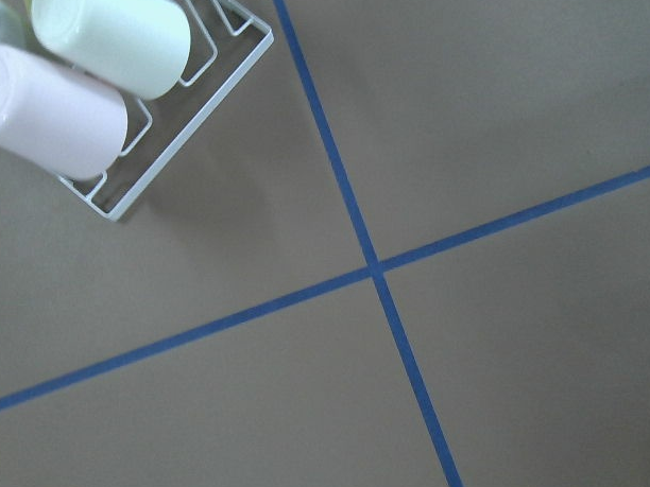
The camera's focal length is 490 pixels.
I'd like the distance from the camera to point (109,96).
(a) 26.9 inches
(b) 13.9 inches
(b) 13.9 inches
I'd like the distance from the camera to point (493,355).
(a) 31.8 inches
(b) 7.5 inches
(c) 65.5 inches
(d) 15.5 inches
(d) 15.5 inches
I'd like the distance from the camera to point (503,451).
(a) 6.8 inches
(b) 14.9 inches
(b) 14.9 inches
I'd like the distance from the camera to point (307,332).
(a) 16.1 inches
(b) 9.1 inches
(a) 16.1 inches
